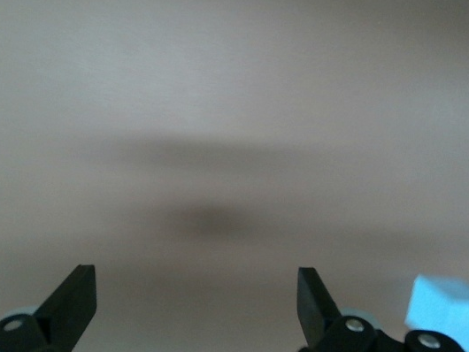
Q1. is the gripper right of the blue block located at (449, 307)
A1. No.

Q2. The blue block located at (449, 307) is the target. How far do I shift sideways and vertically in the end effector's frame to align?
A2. Right 26.2 cm / down 13.5 cm.

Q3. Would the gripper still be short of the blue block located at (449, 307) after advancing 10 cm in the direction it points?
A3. Yes.

